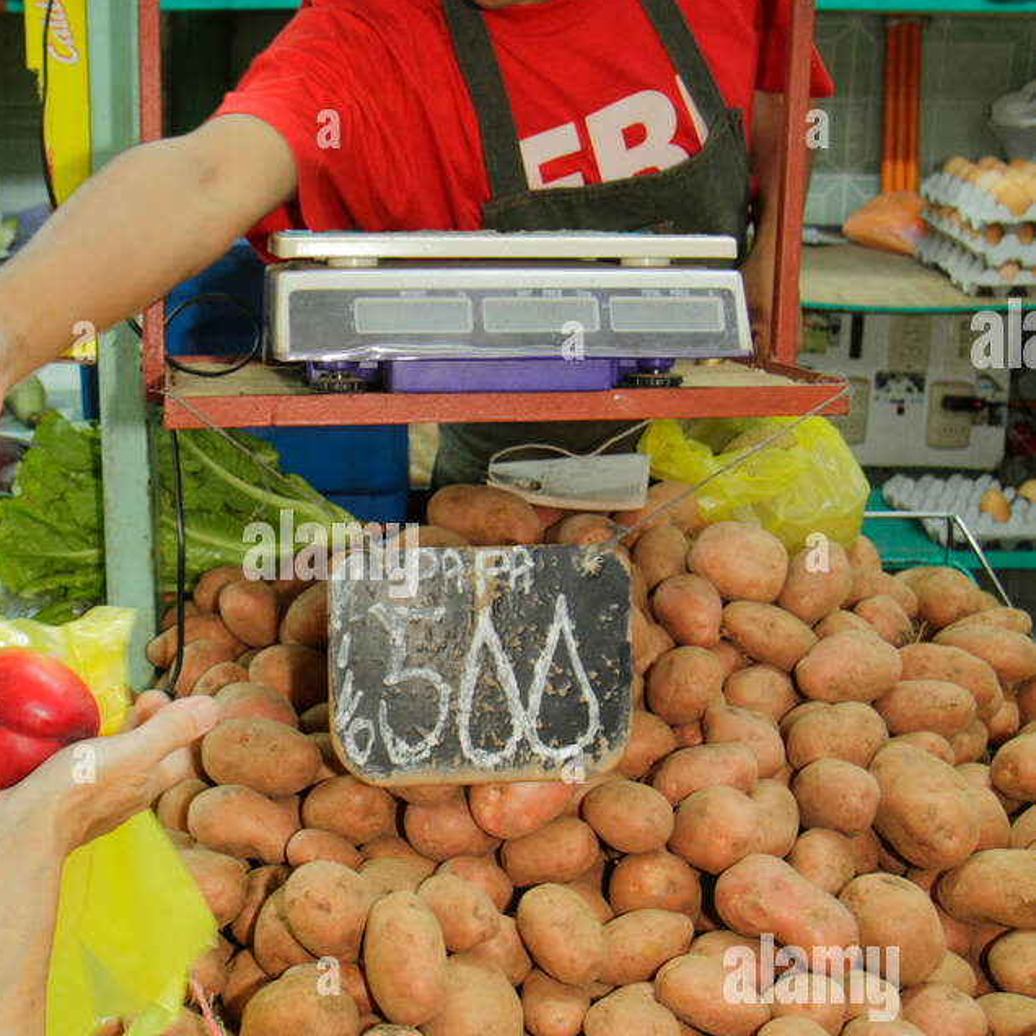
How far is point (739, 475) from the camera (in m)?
2.342
